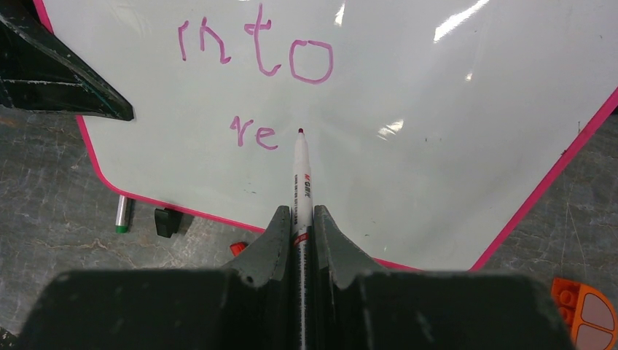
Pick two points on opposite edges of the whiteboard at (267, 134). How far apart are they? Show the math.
True size ≈ 36.1 cm
Edge pixels: (83, 134), (591, 134)
Size in the image = 591 - 83 = 508 px
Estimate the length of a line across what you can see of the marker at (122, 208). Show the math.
True size ≈ 3.5 cm
Edge pixels: (121, 232), (124, 196)
Size in the image = √((124 - 121)² + (232 - 196)²) = 36 px
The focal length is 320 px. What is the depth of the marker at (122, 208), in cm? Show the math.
Depth = focal length × true size / size in the image = 320 × 3.5 / 36 = 31.1 cm
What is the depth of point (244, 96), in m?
0.212
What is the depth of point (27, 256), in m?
0.309
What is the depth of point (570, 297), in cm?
28.6
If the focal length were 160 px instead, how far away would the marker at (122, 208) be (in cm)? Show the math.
Depth = focal length × true size / size in the image = 160 × 3.5 / 36 = 15.6 cm
